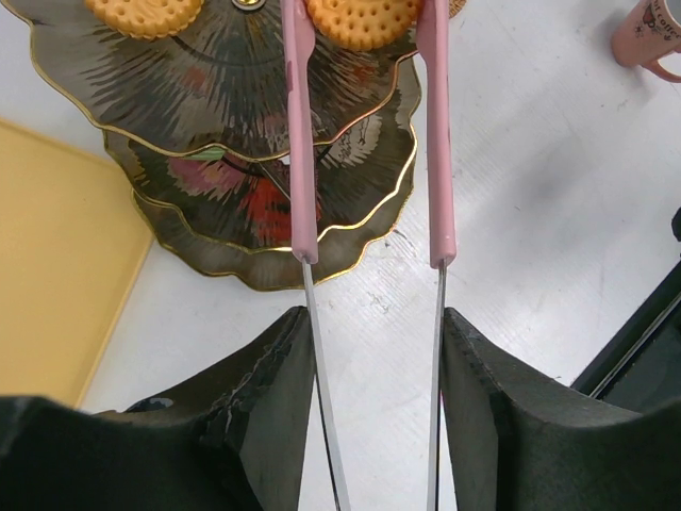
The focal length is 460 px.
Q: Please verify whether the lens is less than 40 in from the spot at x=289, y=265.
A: Yes.
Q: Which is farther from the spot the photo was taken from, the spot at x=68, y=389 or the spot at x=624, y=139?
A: the spot at x=624, y=139
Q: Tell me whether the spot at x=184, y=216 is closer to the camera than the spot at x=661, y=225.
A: Yes.
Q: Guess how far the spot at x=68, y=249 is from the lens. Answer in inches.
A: It's roughly 16.3 in from the lens.
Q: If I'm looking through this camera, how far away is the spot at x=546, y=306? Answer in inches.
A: Somewhere near 17.8 in.
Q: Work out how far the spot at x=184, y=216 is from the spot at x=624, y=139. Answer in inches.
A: The distance is about 17.8 in.
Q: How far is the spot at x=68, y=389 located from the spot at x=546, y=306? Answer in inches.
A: 17.5 in or so.
